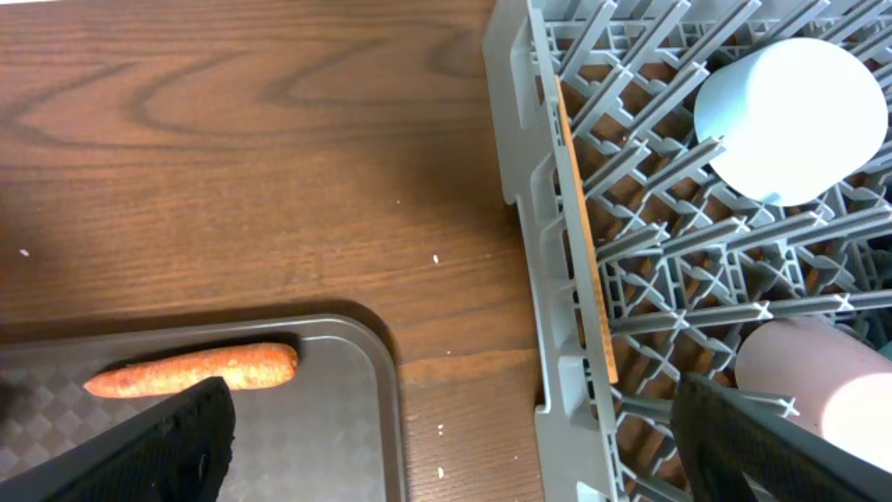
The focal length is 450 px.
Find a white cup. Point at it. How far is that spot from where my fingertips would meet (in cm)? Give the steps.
Where the fingertips would meet: at (440, 415), depth ≈ 9.5 cm
White cup: at (790, 103), depth ≈ 28.7 cm
Ahead = object depth − fingertip depth = 28.7 − 9.5 = 19.2 cm
Right of the fingertips ≈ 22.4 cm
Down from the fingertips ≈ -12.8 cm
Distance = √(ahead² + right² + down²) = √(19.2² + 22.4² + (-12.8)²) = 32.2 cm
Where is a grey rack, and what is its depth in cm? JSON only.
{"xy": [719, 262], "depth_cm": 34.7}
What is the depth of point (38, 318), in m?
0.308
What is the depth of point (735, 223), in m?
0.275
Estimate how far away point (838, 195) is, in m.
0.361
